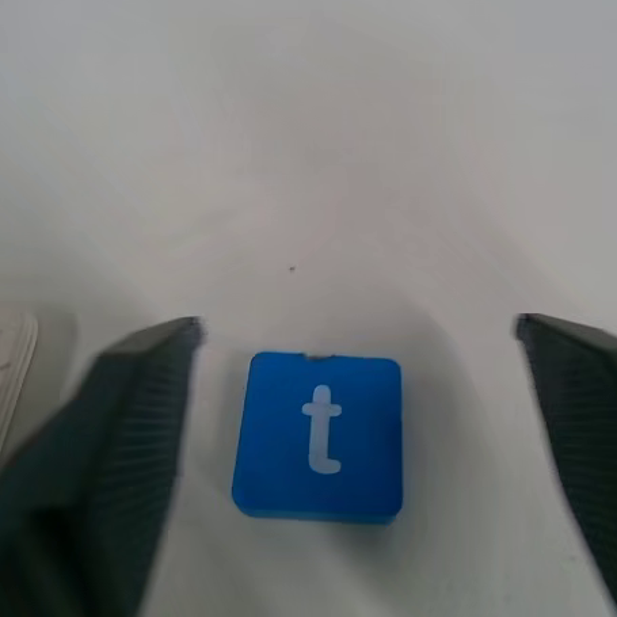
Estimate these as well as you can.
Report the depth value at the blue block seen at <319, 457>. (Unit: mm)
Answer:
approximately 102 mm
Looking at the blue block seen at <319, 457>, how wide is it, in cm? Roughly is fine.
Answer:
approximately 3 cm
